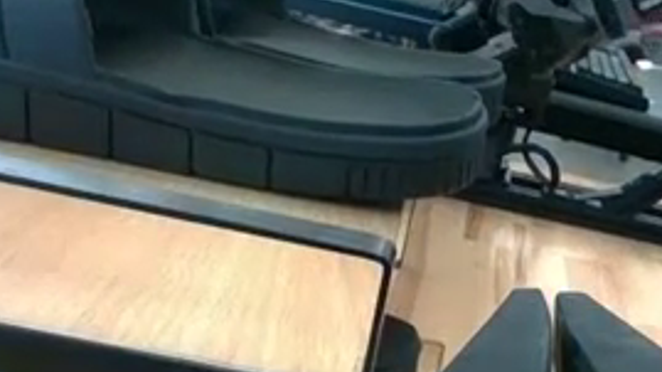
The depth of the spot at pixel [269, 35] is 38 centimetres.
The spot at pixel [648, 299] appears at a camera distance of 58 centimetres.
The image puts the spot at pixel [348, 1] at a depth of 104 centimetres.
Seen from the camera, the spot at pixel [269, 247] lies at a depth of 23 centimetres.
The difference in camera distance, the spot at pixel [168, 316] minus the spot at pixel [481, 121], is -10 centimetres.
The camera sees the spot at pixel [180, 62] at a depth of 30 centimetres.
